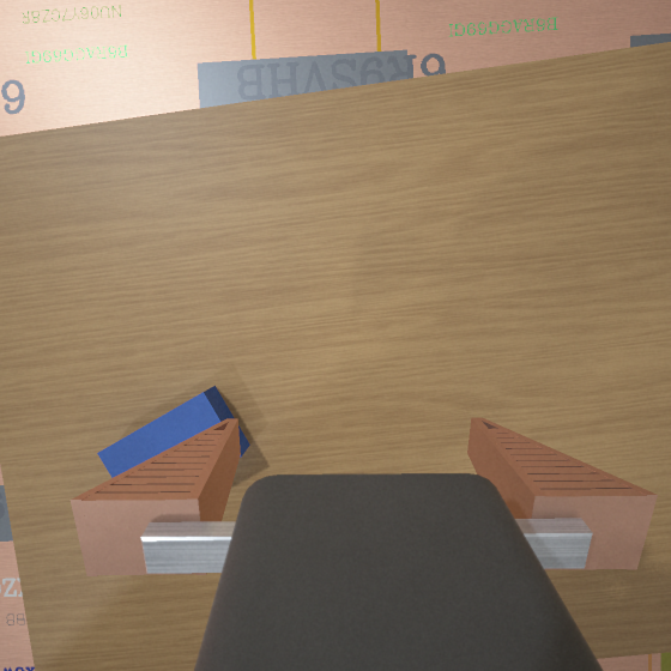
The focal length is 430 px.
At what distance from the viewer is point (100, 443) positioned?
24.0 cm

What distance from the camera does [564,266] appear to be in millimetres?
227

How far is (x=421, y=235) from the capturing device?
22.8 cm

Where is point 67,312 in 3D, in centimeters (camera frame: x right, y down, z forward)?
(-14.8, -1.3, 23.6)

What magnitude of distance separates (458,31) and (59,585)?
37.5 cm

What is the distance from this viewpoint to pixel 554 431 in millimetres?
232

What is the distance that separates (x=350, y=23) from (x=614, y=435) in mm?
260

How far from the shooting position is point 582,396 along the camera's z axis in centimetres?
23.1

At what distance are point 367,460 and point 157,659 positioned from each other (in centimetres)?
16.8

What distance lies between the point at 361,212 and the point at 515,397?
130 mm

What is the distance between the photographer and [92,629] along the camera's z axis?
0.247 m

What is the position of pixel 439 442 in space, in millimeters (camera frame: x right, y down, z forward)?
(57, 59, 235)

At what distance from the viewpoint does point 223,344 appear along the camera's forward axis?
0.771ft

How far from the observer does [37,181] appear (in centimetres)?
23.3
